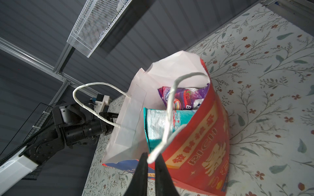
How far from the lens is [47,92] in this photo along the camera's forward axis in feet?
2.397

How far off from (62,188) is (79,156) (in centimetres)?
16.2

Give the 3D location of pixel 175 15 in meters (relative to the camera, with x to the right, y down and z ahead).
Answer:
(0.112, -0.353, 0.516)

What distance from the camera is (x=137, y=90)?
25.8cm

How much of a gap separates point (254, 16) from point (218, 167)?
0.536 meters

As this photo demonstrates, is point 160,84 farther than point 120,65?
No

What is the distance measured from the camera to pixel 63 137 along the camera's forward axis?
1.040 ft

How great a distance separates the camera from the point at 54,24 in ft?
1.819

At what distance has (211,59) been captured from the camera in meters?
0.469

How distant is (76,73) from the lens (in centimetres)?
82.1

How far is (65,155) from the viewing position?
2.304 feet

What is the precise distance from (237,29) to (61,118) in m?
0.697

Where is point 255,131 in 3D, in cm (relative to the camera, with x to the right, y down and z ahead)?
(26.0, 8.3, 27.7)

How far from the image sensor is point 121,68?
767 millimetres

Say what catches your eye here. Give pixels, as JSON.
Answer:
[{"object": "white cord handle", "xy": [169, 108]}]

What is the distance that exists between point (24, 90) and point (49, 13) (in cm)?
45.3

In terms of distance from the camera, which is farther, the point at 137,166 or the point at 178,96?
the point at 178,96

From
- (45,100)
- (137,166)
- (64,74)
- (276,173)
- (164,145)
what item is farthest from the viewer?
(64,74)
